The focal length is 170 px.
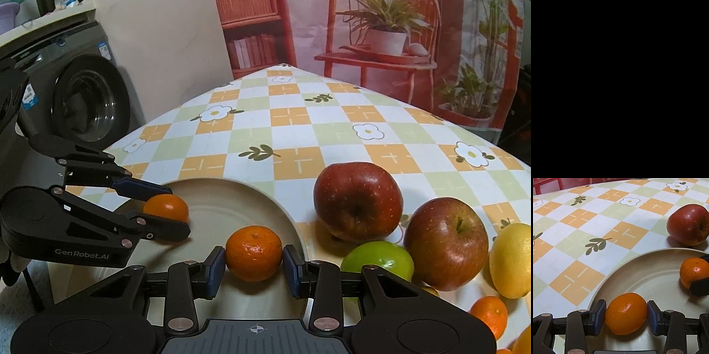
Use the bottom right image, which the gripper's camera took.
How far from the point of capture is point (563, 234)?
0.282 metres

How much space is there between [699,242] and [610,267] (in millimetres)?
129

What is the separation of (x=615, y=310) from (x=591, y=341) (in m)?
0.037

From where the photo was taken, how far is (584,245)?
0.258 metres

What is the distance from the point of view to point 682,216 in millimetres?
205

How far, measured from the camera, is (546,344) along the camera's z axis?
71 mm

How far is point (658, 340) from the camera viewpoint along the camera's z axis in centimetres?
15.4

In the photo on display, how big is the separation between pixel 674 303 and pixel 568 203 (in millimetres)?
320

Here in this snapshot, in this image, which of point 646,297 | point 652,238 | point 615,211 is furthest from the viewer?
point 615,211

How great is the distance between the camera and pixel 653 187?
0.390 metres

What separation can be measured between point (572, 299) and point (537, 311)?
4.9cm

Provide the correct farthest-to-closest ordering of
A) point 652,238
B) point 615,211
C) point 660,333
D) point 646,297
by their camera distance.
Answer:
point 615,211 → point 652,238 → point 646,297 → point 660,333

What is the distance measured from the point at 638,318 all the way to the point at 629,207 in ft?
0.811

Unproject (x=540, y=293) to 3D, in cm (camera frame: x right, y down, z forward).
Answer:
(-10.7, 3.7, 20.4)

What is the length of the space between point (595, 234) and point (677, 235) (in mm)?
134

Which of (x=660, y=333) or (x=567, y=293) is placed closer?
(x=660, y=333)

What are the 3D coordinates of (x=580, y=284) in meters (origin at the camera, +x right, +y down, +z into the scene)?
(-0.052, 0.024, 0.210)

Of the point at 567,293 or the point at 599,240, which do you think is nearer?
the point at 567,293

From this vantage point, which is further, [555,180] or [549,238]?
[555,180]

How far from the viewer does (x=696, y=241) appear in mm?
213

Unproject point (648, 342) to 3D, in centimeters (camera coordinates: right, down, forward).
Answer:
(2.7, 7.6, 15.4)

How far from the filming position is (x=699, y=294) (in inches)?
6.31

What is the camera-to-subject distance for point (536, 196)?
0.429 m
